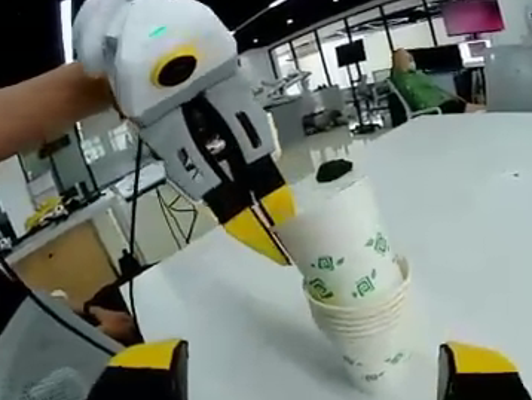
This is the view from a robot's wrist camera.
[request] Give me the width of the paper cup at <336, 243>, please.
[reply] about 57 mm
